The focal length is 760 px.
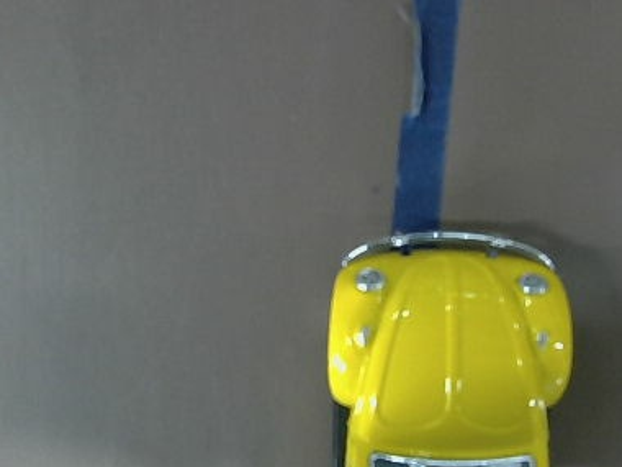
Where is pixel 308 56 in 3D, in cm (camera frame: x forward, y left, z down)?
(15.5, 0.0, -3.6)

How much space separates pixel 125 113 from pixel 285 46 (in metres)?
0.036

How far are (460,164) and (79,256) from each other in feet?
0.270

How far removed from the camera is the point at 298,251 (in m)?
0.161

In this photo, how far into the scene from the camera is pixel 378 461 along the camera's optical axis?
0.438 feet

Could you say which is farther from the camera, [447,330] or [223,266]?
[223,266]

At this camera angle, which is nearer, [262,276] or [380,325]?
[380,325]

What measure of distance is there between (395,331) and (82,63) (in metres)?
0.083

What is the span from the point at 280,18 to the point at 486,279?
0.218 feet

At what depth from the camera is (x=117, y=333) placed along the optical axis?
167mm

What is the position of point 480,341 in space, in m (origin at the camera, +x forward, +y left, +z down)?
(0.135, -0.031, 0.020)

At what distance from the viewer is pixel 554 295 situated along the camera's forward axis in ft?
0.456

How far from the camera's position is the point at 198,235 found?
0.162 meters

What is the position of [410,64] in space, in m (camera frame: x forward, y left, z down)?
(0.154, -0.020, -0.034)

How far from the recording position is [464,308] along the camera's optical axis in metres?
0.137

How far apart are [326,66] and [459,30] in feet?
0.091

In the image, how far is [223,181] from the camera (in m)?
0.160

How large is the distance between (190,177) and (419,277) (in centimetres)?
5.3

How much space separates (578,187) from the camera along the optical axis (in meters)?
0.154

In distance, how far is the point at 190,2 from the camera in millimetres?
156
